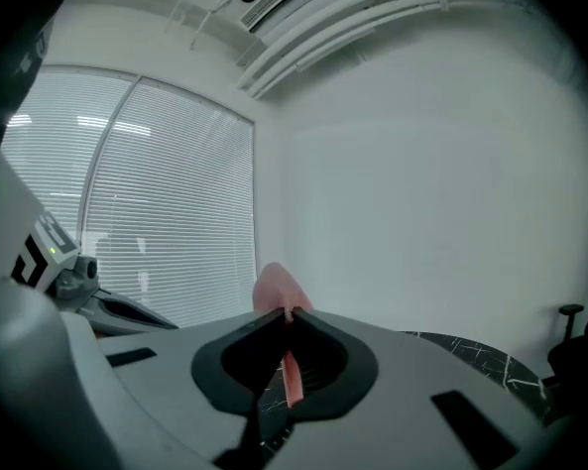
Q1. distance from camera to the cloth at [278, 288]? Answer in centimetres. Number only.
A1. 11.5

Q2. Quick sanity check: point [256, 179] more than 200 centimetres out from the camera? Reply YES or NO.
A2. NO.

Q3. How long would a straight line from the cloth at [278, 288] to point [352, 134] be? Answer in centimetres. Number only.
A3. 120.7

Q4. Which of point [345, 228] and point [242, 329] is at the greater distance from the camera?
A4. point [345, 228]

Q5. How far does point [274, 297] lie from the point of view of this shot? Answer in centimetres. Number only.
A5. 11.4

